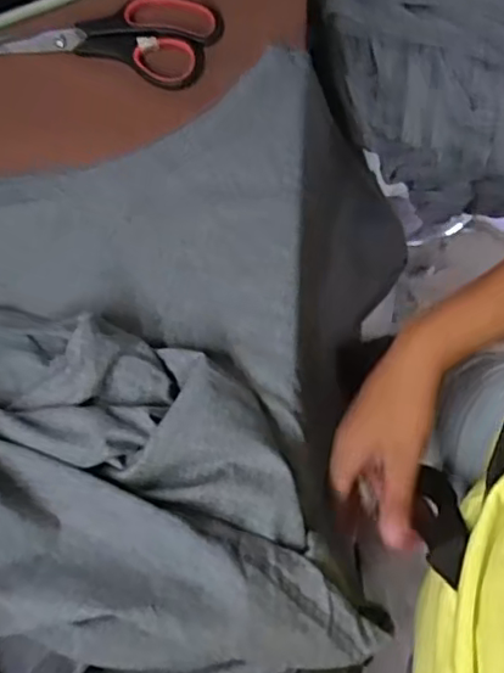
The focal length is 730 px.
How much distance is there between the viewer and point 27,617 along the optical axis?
38.0 centimetres

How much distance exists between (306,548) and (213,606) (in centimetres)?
6.5

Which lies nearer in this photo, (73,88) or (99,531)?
(99,531)

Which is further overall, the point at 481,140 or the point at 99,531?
the point at 481,140

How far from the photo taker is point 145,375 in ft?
1.41

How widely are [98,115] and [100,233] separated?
0.09m

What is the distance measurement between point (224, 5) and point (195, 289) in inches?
8.23

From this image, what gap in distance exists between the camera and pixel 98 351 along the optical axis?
41.3 cm

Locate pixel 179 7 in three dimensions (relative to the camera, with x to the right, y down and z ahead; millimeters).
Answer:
(-51, -231, 495)

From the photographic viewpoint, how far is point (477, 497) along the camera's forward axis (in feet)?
1.28

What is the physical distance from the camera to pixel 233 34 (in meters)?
0.50

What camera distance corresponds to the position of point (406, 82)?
1.766 ft

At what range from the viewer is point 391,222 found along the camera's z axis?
0.76m

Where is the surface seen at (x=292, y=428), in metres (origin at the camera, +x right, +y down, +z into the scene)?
(0.025, 0.055, 0.447)

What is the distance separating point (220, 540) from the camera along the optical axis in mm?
401

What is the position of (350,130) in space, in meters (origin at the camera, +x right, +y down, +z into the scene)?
(0.089, -0.187, 0.643)

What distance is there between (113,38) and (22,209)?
13.7 centimetres

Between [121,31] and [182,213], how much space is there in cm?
14.1

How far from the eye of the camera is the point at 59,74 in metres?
0.50

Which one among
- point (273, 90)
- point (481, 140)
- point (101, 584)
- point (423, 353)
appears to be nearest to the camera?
point (101, 584)

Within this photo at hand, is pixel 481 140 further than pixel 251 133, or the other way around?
pixel 481 140

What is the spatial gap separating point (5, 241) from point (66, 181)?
5.5cm

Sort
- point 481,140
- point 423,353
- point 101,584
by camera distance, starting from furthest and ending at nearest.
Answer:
point 481,140 → point 423,353 → point 101,584
